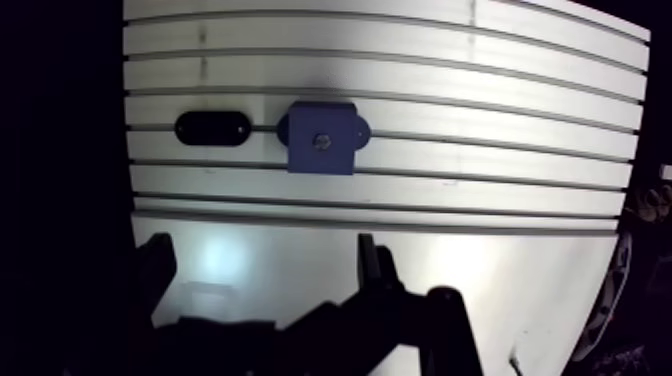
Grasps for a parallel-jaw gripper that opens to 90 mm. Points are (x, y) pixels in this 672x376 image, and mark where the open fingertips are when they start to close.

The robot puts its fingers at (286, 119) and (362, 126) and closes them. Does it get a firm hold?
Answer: Yes

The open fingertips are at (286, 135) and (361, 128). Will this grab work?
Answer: Yes

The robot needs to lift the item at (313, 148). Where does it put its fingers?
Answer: [[285, 134], [362, 138]]

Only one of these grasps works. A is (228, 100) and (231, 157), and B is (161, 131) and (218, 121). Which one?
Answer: A

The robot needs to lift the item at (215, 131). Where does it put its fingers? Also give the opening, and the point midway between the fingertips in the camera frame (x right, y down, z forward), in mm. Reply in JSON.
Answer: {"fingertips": [[208, 97], [213, 160]], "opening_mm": 85, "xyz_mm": [-159, -91, 481]}

